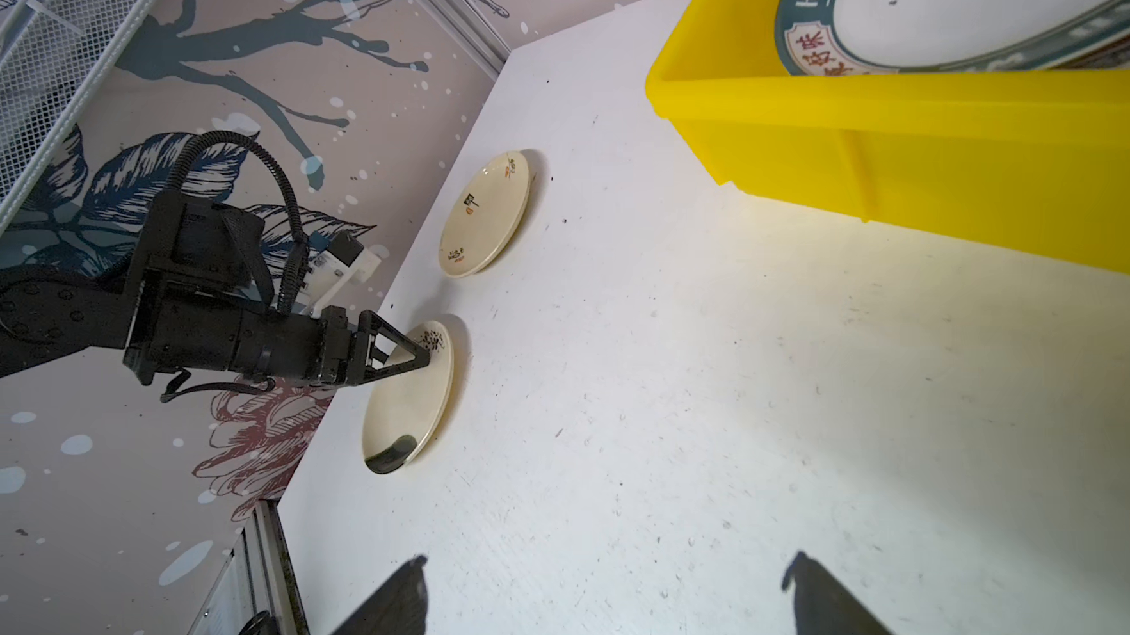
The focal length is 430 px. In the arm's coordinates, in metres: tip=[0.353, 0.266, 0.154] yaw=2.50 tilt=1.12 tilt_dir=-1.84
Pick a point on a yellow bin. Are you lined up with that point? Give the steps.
Yellow bin: pixel (1075, 166)
Spot straight below the gripper: (799, 600)
Gap right in the image ≈ 0.125 m
Gap up in the image ≈ 0.106 m
Image right, in the arm's axes = (cos(yaw), sin(yaw)) = (cos(2.50), sin(2.50)) = (-0.801, 0.598)
Image up, in the arm's axes = (-sin(yaw), cos(yaw)) = (-0.598, -0.801)
Move = gap right * image right + gap up * image up = 0.125 * (-0.801, 0.598) + 0.106 * (-0.598, -0.801) = (-0.164, -0.010) m
Goal = tip + move = (0.353, 0.266) + (-0.164, -0.010) = (0.189, 0.256) m
Length of the move = sqrt((-0.164)^2 + (-0.010)^2) = 0.164 m
Lined up (within 0.02 m)? 0.164 >= 0.02, so no
